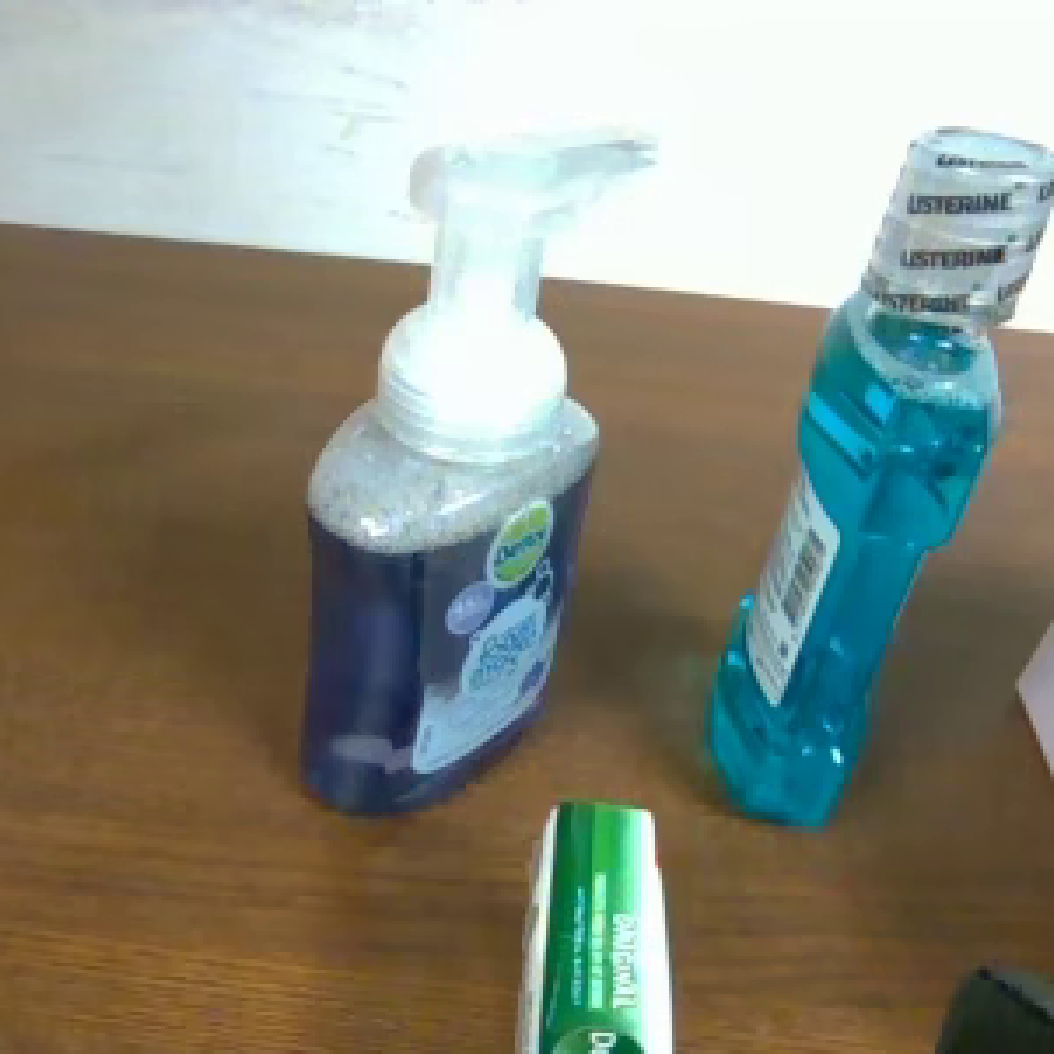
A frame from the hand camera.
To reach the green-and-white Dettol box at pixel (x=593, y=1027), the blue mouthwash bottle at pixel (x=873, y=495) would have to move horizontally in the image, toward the left.
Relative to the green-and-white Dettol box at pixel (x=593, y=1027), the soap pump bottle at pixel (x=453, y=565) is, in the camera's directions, 2.3 cm to the left, 8.4 cm up and 5.8 cm forward.
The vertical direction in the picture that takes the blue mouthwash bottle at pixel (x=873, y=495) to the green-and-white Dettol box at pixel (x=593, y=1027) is down.
